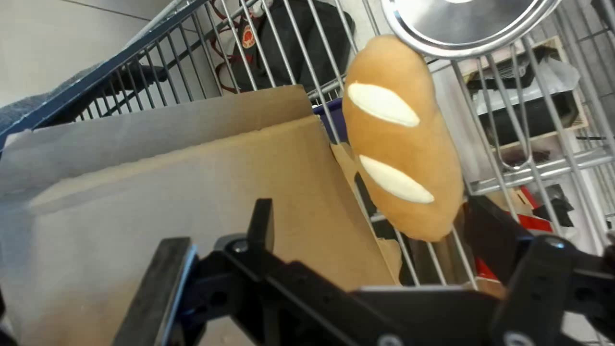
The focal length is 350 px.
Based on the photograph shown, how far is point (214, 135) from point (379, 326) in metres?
0.186

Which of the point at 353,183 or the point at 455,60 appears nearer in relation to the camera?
the point at 455,60

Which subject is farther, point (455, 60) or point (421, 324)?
point (455, 60)

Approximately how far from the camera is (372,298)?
0.092 metres

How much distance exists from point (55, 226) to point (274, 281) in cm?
14.2

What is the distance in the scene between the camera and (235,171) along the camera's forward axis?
0.234 m

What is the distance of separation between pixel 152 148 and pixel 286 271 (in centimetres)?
14.8

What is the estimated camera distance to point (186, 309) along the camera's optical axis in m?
0.088

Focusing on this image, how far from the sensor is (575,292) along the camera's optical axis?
115 mm

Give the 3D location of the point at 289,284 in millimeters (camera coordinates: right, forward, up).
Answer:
(-5, 90, -28)

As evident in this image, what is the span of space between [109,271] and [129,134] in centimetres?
7.4

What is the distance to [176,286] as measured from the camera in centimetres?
9.6

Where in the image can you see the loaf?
[403,144]

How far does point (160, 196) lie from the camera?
0.204m

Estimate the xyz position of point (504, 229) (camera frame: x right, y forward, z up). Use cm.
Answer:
(7.3, 13.2, -2.1)

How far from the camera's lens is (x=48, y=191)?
176 millimetres

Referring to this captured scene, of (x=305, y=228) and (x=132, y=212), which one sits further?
(x=305, y=228)

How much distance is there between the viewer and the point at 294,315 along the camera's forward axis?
87 millimetres
